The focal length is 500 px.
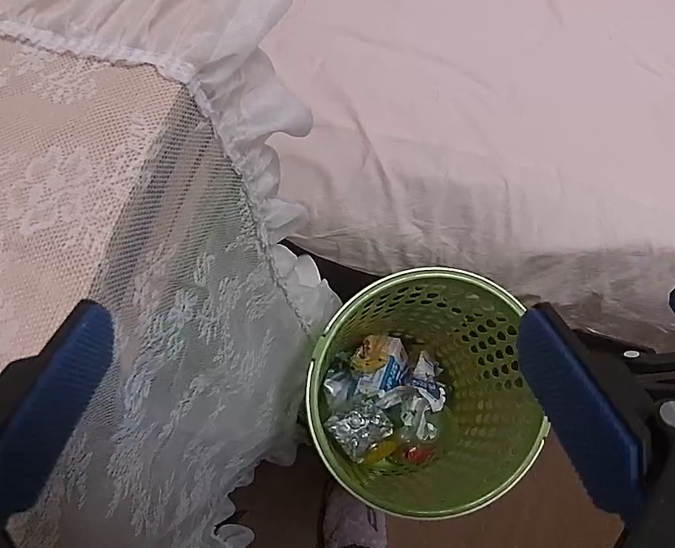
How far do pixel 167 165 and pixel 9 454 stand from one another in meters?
0.193

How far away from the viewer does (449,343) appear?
69.3cm

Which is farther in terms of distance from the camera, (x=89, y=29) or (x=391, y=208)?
(x=391, y=208)

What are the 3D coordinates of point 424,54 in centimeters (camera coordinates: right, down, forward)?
(12.7, -30.9, 66.0)

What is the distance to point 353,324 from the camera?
57.2 cm

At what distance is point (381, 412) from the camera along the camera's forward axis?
649 mm

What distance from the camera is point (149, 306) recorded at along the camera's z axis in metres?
0.256

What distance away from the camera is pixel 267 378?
0.505 meters

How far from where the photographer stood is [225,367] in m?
0.394

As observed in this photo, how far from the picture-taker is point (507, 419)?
22.60 inches

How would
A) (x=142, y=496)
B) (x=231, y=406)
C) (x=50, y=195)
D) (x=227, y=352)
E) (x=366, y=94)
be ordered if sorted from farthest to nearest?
(x=366, y=94)
(x=231, y=406)
(x=227, y=352)
(x=142, y=496)
(x=50, y=195)

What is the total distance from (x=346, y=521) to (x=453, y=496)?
48.7cm

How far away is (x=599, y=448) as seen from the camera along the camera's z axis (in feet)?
0.263

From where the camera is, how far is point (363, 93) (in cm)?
62.3

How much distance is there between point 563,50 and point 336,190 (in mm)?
465

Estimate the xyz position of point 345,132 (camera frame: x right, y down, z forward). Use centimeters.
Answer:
(1.0, -17.4, 60.1)

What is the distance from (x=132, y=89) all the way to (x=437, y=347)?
1.945ft

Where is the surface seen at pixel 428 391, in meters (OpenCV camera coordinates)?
(0.121, 0.160, 0.653)

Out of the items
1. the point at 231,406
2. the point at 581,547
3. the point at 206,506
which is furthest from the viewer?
the point at 581,547

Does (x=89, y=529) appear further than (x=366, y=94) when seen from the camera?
No

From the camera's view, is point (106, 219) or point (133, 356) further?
point (133, 356)

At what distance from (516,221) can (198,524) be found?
55.3 cm

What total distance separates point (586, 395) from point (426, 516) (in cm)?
42.8
